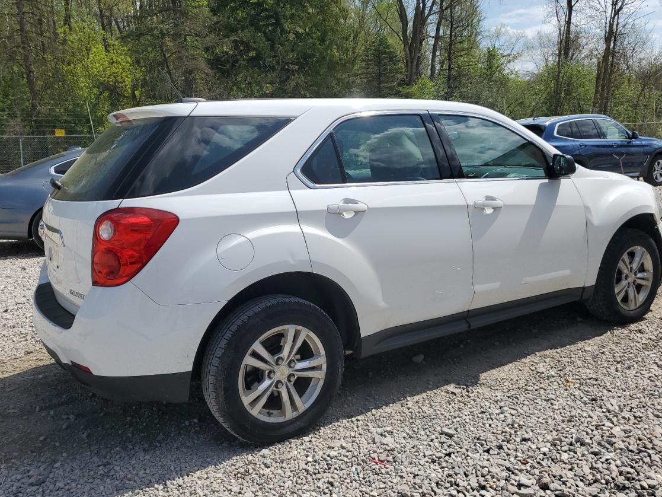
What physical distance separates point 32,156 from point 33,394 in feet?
62.4

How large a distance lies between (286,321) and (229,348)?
0.32 m

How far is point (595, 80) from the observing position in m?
27.4

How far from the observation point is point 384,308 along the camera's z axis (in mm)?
3258

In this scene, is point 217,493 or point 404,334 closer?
point 217,493

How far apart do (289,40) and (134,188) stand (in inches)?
970

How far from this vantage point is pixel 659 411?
319 cm

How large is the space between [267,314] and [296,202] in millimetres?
595

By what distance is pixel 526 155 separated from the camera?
4075 millimetres

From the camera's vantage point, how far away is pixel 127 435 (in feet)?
10.4

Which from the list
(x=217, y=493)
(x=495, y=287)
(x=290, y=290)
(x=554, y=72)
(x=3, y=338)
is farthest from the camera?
(x=554, y=72)

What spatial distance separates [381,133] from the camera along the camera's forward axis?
344 centimetres

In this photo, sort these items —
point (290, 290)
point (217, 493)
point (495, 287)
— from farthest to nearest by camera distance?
point (495, 287) → point (290, 290) → point (217, 493)

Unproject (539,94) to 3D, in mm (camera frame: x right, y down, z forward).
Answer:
(10240, -7571, 27999)

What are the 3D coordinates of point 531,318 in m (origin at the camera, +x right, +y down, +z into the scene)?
(1.73, 0.60, 4.89)

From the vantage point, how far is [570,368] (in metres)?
3.81

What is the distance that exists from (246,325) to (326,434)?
83cm

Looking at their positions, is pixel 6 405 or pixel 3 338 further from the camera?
pixel 3 338

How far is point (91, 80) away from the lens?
2434 cm

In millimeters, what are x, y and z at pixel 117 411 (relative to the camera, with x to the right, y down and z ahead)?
(-1275, 972, 3408)

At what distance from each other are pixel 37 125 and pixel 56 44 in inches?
176

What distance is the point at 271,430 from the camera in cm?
294

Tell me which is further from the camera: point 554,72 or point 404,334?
point 554,72
